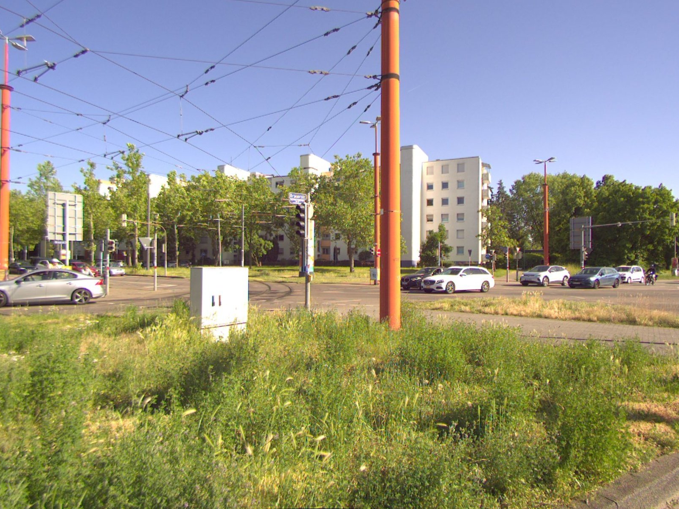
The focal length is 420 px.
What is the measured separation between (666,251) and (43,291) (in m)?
83.7

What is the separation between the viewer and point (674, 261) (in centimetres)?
7368

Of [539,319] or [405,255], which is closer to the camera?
[539,319]

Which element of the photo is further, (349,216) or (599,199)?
(599,199)

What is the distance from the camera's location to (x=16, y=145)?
20.5 meters

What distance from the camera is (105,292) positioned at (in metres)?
17.1

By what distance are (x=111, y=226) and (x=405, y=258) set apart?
54.2 metres

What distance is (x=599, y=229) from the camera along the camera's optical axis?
61552 mm

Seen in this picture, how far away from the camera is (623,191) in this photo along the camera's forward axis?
202ft

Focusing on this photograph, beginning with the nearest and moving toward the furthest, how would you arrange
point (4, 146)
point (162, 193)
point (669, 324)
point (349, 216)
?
point (669, 324) → point (4, 146) → point (349, 216) → point (162, 193)

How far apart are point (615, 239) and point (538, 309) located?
57185 millimetres

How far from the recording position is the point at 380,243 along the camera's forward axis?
29.3ft

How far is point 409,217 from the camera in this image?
72796 millimetres

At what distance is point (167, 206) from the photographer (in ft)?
196

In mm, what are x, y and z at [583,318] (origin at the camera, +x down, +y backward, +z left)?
(1670, -11666, -6613)

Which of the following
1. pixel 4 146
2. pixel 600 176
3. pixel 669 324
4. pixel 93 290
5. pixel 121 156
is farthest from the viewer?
pixel 600 176

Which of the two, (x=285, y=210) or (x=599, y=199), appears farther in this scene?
(x=599, y=199)

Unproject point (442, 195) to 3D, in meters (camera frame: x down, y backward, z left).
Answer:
(-9.85, -73.98, -17.90)

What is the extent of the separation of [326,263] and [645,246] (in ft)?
174

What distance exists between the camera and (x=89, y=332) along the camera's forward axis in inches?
310

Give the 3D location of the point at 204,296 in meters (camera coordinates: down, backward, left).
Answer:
(0.74, -7.60, 2.49)

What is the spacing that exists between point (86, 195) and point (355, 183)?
109ft

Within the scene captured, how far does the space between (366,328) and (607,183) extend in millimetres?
88479
